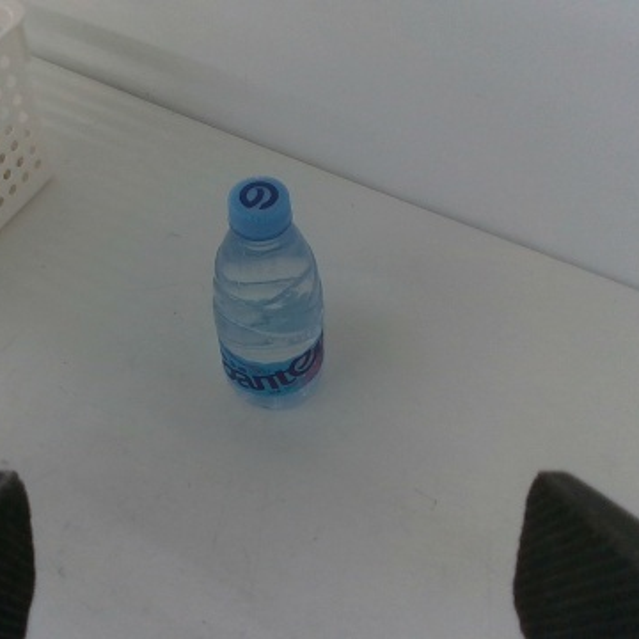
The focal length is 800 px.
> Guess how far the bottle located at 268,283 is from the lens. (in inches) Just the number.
17
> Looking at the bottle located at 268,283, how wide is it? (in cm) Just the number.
6
